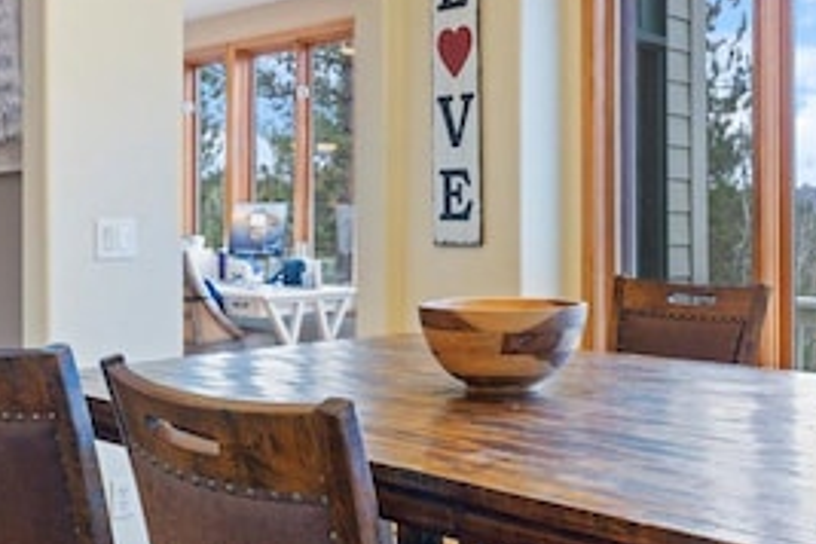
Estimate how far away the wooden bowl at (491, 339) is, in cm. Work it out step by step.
Opposite edges: (419, 326), (585, 326)
Real size ≈ 27.3 cm
Size in the image = 585 - 419 = 166 px
Focal length ≈ 1080 px
Distance = focal length × real size / size in the image = 1080 × 27.3 / 166 = 177.6 cm
